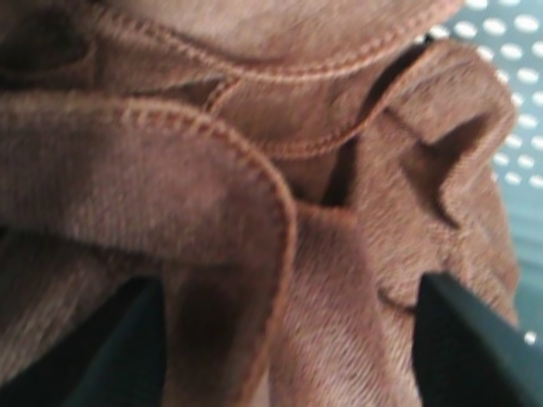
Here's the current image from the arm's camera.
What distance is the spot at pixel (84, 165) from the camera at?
10.9 cm
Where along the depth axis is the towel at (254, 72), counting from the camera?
14.3 cm
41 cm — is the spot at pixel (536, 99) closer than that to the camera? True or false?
True
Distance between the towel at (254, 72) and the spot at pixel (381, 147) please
5.9 cm
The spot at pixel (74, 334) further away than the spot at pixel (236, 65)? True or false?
False
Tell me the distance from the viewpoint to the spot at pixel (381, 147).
18.7 cm
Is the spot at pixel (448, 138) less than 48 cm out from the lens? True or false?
True
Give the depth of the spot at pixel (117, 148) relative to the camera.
11.0 cm
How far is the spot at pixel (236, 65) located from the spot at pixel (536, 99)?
9.7 cm
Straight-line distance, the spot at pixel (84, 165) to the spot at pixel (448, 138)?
13.1 cm
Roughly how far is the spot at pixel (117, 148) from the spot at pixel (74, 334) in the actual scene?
3.2 cm
